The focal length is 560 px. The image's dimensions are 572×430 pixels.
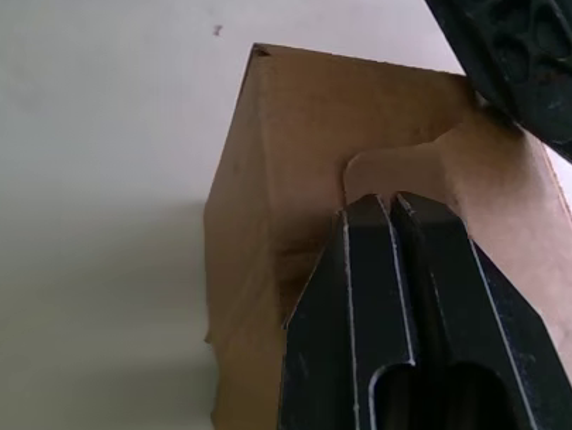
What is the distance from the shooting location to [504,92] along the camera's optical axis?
0.106 meters

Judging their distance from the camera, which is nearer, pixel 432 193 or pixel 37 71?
pixel 432 193

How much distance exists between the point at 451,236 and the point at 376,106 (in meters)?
0.042

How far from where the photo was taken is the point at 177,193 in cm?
16.1

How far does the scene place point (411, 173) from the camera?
0.354ft

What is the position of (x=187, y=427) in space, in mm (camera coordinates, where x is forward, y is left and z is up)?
(130, 22, -48)

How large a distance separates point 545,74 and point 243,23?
131 mm

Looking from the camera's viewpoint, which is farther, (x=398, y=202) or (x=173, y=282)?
(x=173, y=282)

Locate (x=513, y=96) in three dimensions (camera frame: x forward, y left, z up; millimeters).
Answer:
(104, -45, 23)

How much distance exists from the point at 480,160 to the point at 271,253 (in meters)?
0.050

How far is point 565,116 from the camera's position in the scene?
10.1 cm

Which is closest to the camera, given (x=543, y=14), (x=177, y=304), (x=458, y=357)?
(x=458, y=357)

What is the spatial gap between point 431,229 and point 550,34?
4.7 centimetres

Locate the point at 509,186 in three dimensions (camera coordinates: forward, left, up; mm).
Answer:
(111, -47, 6)

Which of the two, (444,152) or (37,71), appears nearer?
(444,152)

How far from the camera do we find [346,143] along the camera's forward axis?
0.356ft

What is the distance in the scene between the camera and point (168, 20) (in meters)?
0.196

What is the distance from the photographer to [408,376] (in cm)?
6.1

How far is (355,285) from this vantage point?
69 mm

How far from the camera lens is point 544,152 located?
118mm

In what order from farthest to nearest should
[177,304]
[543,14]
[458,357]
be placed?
[177,304] → [543,14] → [458,357]
